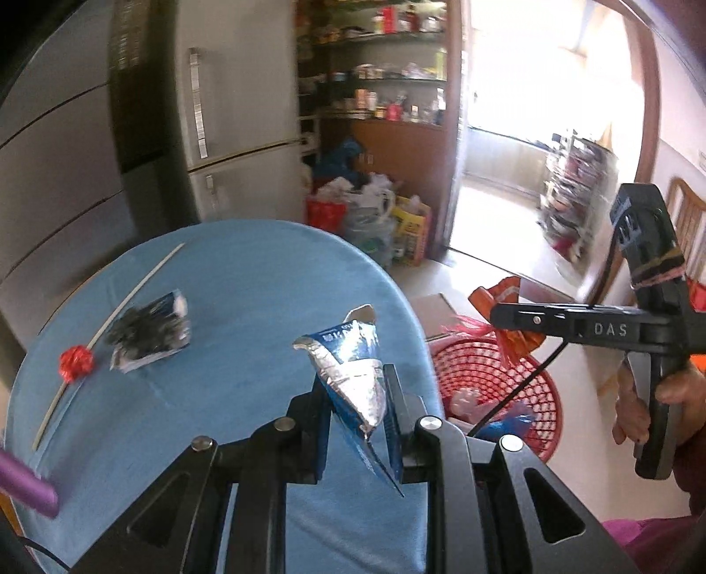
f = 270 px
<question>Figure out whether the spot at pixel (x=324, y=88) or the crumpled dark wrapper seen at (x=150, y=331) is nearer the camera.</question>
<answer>crumpled dark wrapper seen at (x=150, y=331)</answer>
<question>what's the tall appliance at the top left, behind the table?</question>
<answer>a refrigerator</answer>
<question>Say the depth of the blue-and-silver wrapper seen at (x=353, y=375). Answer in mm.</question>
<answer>87</answer>
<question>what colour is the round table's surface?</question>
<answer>blue</answer>
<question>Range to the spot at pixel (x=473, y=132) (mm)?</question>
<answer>3103</answer>
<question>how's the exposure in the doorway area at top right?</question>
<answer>overexposed, washed out to white</answer>
